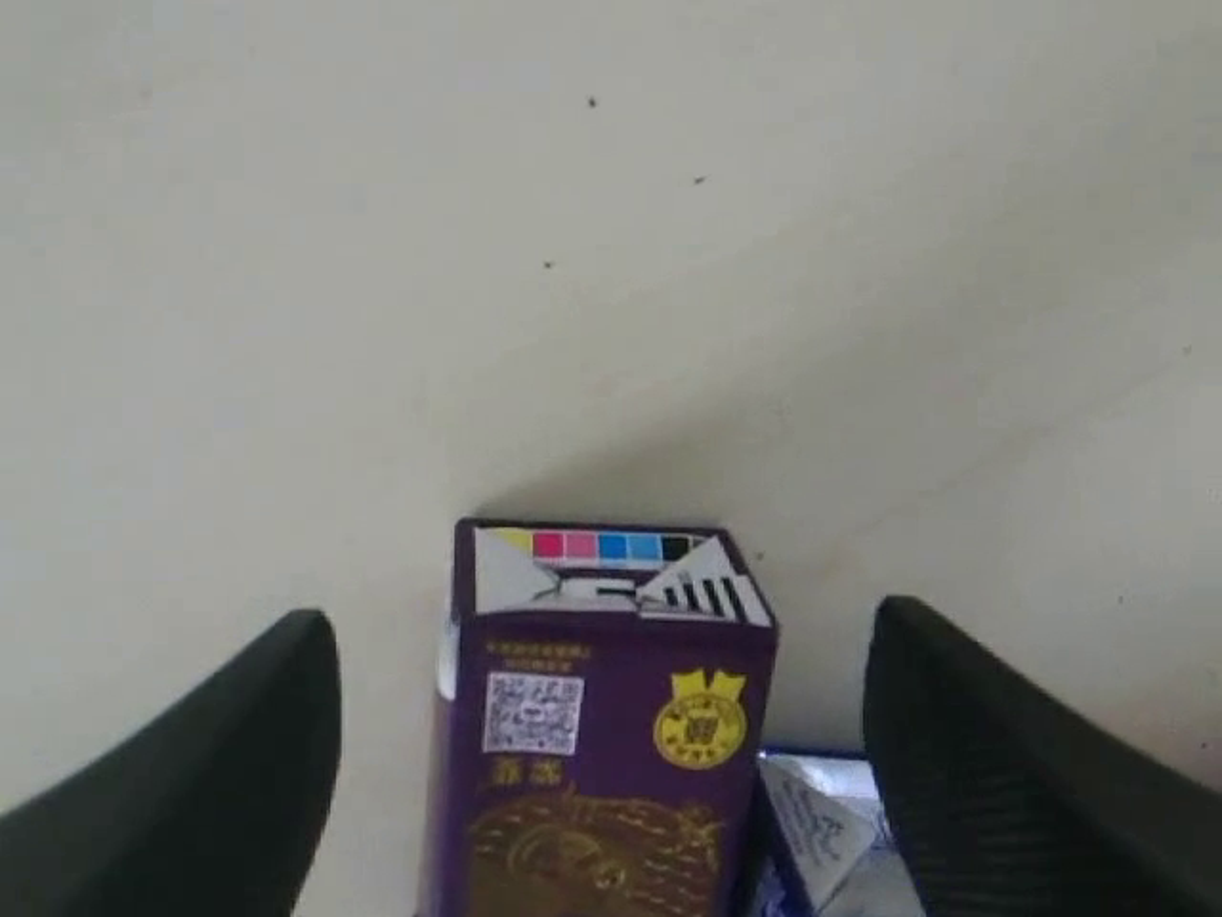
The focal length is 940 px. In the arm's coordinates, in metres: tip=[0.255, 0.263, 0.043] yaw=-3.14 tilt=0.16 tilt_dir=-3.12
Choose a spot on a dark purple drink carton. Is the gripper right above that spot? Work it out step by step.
Dark purple drink carton: pixel (602, 747)
Going straight down, the gripper lands at: (581, 588)
Offset right in the image: about 0.003 m
Offset up in the image: about -0.023 m
Image right, in the arm's axes = (cos(yaw), sin(yaw)) = (cos(-3.14), sin(-3.14)) = (-1.000, -0.002)
Image up, in the arm's axes = (-sin(yaw), cos(yaw)) = (0.002, -1.000)
Move = offset right * image right + offset up * image up = 0.003 * (-1.000, -0.002) + (-0.023) * (0.002, -1.000) = (-0.003, 0.023) m
Target = tip + move = (0.255, 0.263) + (-0.003, 0.023) = (0.252, 0.286) m
Length of the move = sqrt((-0.003)^2 + 0.023^2) = 0.023 m
Lined up (within 0.02 m)? 0.023 >= 0.02, so no
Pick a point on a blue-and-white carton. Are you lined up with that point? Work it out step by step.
Blue-and-white carton: pixel (821, 841)
Going straight down, the gripper lands at: (581, 588)
Offset right in the image: about 0.041 m
Offset up in the image: about -0.049 m
Image right, in the arm's axes = (cos(yaw), sin(yaw)) = (cos(-3.14), sin(-3.14)) = (-1.000, -0.002)
Image up, in the arm's axes = (-sin(yaw), cos(yaw)) = (0.002, -1.000)
Move = offset right * image right + offset up * image up = 0.041 * (-1.000, -0.002) + (-0.049) * (0.002, -1.000) = (-0.041, 0.049) m
Target = tip + move = (0.255, 0.263) + (-0.041, 0.049) = (0.214, 0.312) m
Length of the move = sqrt((-0.041)^2 + 0.049^2) = 0.064 m
Lined up (within 0.02 m)? 0.064 >= 0.02, so no
